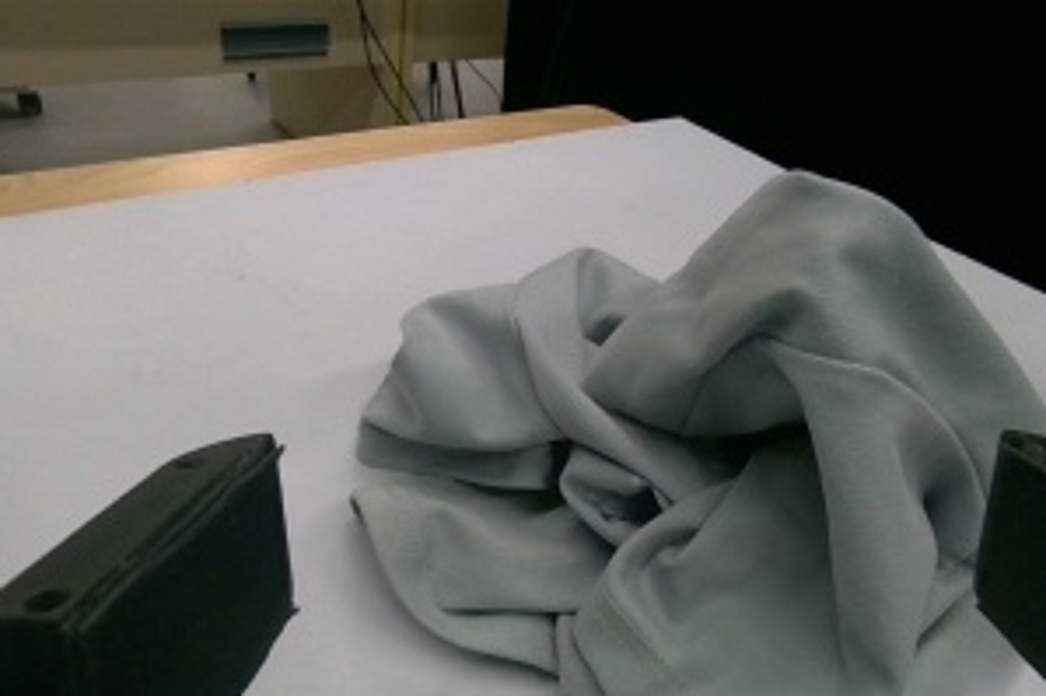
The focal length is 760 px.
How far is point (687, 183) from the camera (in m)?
0.557
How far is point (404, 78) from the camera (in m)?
1.537
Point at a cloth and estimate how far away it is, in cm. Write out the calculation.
Position in the image: (704, 473)
Endpoints: (507, 283), (965, 685)
Span in the image = √((965 − 507)² + (685 − 283)²) = 609 px
Physical span ≈ 20.2 cm
Depth = focal length × physical span ÷ span in the image = 760 × 20.2 ÷ 609 = 25.2 cm
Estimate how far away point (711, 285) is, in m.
0.223
